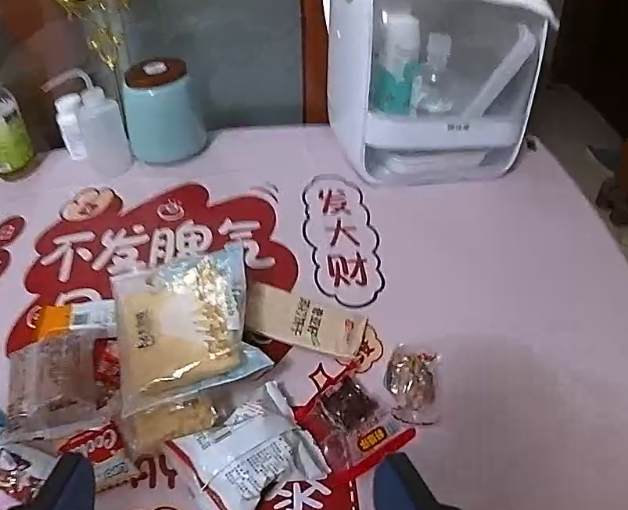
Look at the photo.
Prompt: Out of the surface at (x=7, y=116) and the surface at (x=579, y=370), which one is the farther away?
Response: The surface at (x=7, y=116).

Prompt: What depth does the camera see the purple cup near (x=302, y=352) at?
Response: Not in this picture.

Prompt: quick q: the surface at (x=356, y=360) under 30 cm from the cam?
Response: No.

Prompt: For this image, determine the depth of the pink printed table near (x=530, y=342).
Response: 46.0 cm.

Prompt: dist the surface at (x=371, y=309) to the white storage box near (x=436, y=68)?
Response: 29.6 cm.

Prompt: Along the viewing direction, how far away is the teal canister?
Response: 58.9 cm.

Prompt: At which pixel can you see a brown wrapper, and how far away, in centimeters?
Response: (x=10, y=471), 32.0 cm

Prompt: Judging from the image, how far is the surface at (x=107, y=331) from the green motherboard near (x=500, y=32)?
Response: Can't see any green motherboard.

